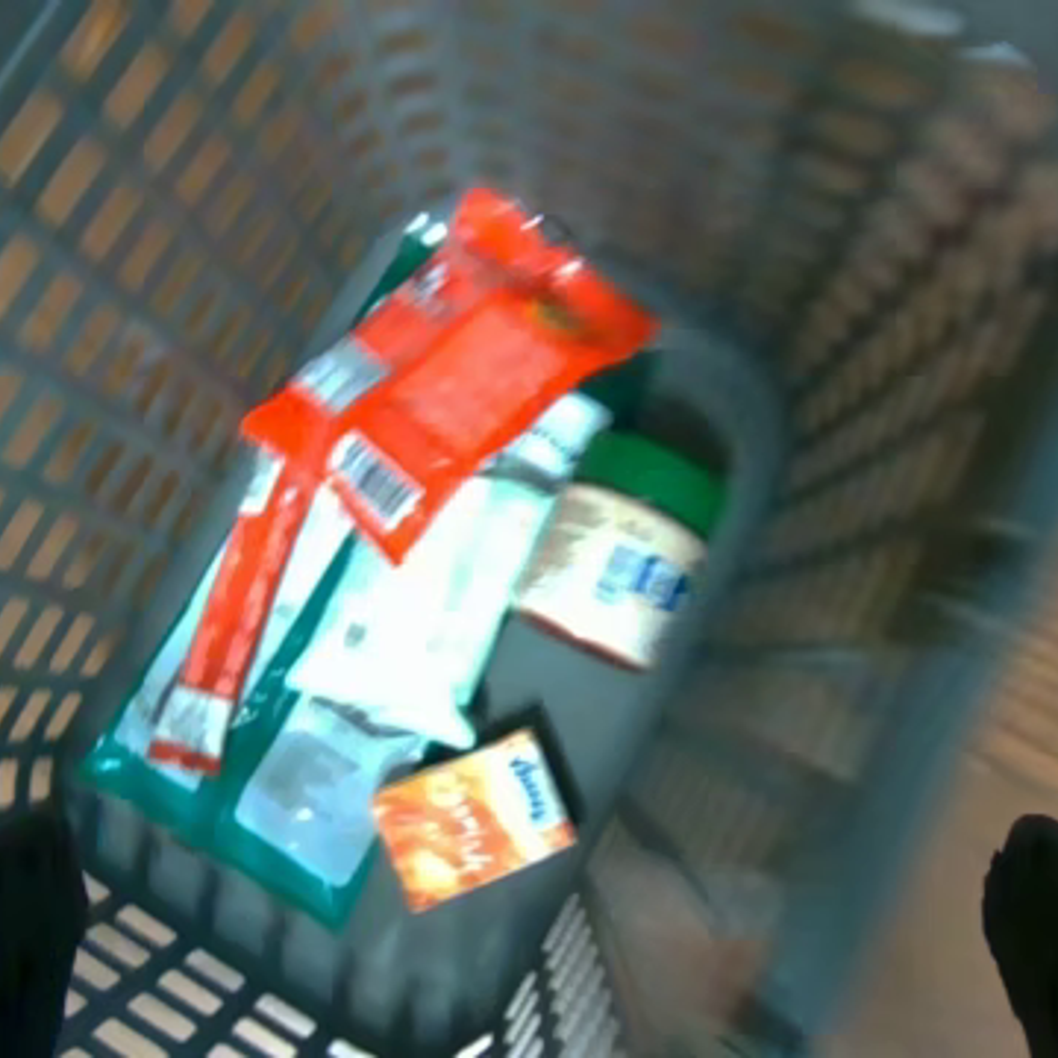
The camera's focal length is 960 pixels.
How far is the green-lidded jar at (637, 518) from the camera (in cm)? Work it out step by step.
Actual span ~ 8.6 cm
Opposite edges: (576, 641), (671, 452)
Span in the image = sqrt((671 - 576)**2 + (641 - 452)**2) = 212 px
Distance = focal length * actual span / span in the image = 960 * 8.6 / 212 = 38.9 cm
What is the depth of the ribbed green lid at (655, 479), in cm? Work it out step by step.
Actual span ~ 6.1 cm
Opposite edges: (589, 449), (722, 510)
Span in the image = sqrt((722 - 589)**2 + (510 - 449)**2) = 146 px
Distance = focal length * actual span / span in the image = 960 * 6.1 / 146 = 40.1 cm
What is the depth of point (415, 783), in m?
0.398
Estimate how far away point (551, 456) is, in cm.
44.2
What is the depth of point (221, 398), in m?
0.416
